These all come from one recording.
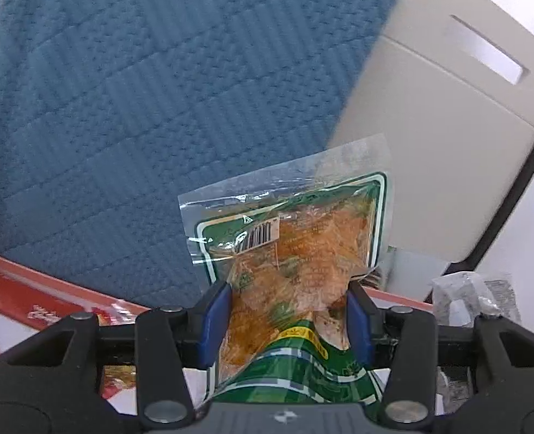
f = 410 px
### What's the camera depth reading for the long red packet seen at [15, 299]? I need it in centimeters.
Its depth is about 42.5 cm.

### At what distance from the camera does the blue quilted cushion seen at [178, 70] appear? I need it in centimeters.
34.0 cm.

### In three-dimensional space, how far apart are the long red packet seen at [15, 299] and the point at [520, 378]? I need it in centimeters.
Best guess: 51.3 cm.

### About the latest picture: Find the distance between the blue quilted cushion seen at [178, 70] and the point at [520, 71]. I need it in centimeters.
It's about 40.3 cm.

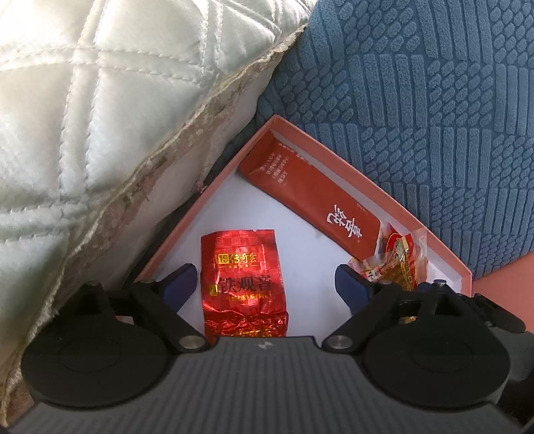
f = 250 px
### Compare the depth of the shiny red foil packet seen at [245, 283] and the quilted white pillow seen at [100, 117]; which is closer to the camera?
That would be the quilted white pillow.

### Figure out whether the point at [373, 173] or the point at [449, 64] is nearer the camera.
Going with the point at [449, 64].

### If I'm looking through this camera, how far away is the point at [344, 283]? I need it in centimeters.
It's about 12.8 cm away.

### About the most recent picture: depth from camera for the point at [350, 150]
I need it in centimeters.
Around 21.1 cm.

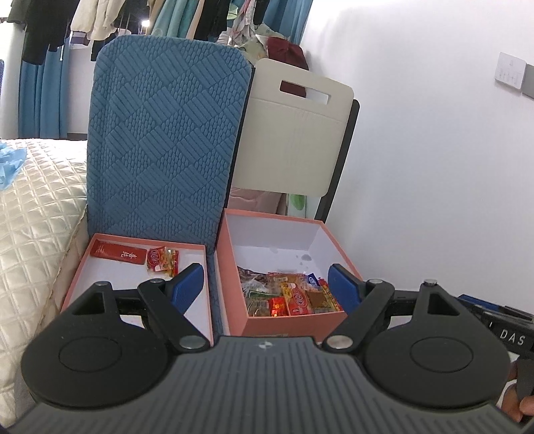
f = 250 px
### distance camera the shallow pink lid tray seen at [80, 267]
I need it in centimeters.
Approximately 47.6 cm.

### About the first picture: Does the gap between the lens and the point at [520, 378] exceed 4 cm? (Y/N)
Y

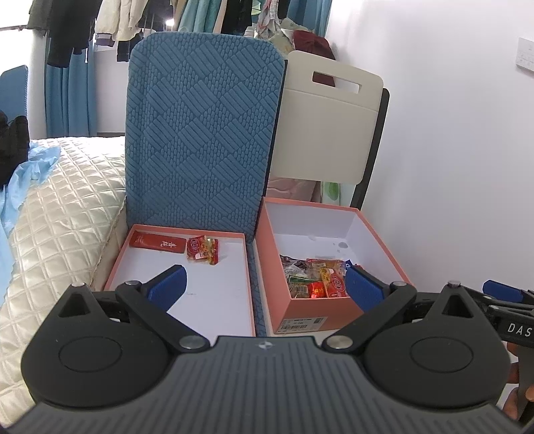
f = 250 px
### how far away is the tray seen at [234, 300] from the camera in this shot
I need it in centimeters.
About 53.4 cm from the camera.

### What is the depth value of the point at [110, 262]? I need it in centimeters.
51.0 cm from the camera.

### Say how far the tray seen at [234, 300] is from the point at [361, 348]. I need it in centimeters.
Looks like 50.4 cm.

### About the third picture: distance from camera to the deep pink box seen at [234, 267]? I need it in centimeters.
It's 47.8 cm away.

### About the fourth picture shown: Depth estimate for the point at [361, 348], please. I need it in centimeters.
Its depth is about 6.1 cm.

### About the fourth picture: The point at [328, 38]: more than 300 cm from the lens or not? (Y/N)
N

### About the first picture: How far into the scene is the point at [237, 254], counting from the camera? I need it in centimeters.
The depth is 14.5 cm.

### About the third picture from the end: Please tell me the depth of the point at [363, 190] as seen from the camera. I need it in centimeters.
About 23.5 cm from the camera.

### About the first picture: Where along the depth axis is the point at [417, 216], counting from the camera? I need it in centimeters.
49.3 cm.

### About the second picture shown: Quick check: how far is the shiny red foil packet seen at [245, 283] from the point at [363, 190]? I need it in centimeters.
Roughly 14.8 cm.

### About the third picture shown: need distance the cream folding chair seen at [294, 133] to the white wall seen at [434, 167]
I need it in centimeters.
approx 40.5 cm

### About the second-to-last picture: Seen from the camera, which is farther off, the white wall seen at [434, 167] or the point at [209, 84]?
The white wall seen at [434, 167] is further.

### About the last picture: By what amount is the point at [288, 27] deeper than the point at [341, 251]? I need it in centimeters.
Just about 48.7 cm.

